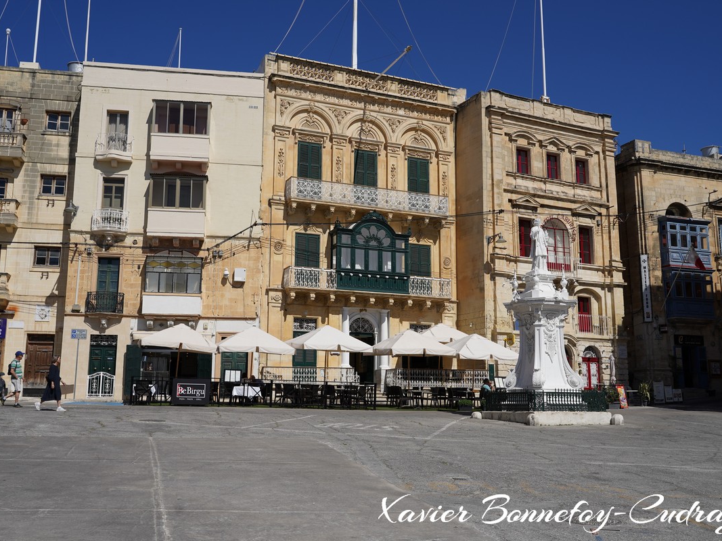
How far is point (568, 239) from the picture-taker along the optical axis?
3486cm

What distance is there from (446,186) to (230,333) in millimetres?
12673

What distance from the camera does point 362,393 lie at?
24163 millimetres

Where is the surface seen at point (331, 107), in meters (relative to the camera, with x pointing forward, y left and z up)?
(32.67, 1.33, 7.41)

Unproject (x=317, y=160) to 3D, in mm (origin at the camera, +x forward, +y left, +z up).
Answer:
(31995, 1965, 4909)

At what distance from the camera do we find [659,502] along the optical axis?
840 centimetres

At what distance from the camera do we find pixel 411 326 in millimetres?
32403

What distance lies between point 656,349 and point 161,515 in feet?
108

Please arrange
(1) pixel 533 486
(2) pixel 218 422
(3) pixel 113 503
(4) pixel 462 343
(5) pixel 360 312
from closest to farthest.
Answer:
(3) pixel 113 503, (1) pixel 533 486, (2) pixel 218 422, (4) pixel 462 343, (5) pixel 360 312

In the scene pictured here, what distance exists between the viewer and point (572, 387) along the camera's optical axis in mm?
19790

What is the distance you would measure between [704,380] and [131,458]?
1311 inches

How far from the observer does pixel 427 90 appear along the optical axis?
114 ft

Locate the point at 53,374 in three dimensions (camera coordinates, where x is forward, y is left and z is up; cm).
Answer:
(1895, 821, -279)

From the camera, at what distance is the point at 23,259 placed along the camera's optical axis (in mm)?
29029

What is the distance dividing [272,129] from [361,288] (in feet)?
26.2

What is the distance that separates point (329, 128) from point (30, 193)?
515 inches

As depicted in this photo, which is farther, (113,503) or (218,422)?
(218,422)

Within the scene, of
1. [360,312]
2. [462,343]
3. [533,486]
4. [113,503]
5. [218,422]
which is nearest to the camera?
[113,503]

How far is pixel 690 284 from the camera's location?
121ft

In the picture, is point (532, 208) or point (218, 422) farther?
point (532, 208)

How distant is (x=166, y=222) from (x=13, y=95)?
8715 mm

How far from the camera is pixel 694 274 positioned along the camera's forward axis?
37.0 meters

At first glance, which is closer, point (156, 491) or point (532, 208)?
point (156, 491)
